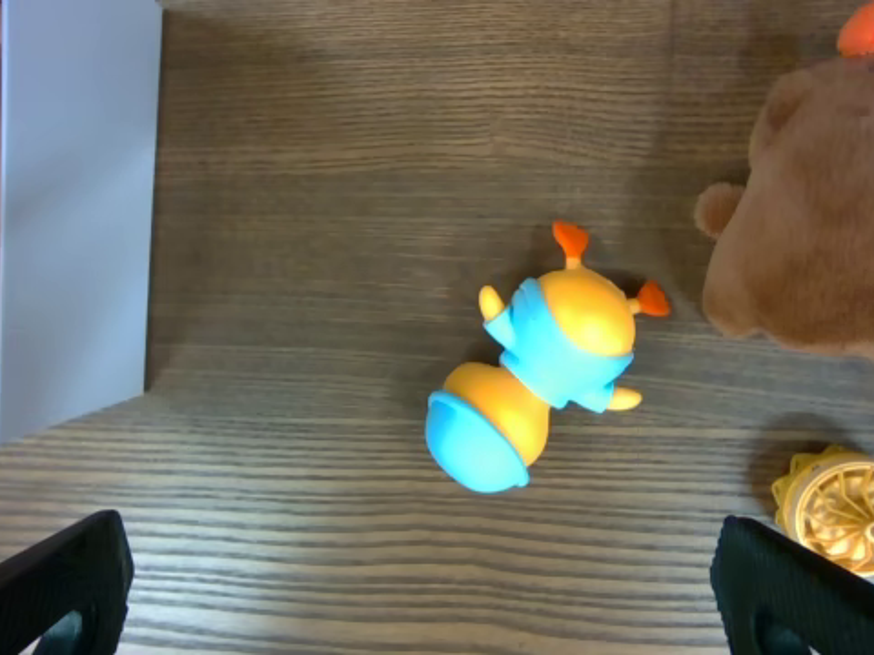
(1) Move the jaws to point at the brown plush bear at x=862, y=270: how far each way?
Solution: right: 5.3 inches and up: 0.4 inches
(2) So is the blue-orange toy at x=563, y=330 left of the fingers, or right of them?
Solution: right
(3) lateral offset of the small yellow ridged disc at x=851, y=503 from the gripper fingers?
Solution: right: 6.9 inches
(4) How far does the brown plush bear at x=862, y=270 lie from the point of view of this shot?
Solution: 7.2 inches
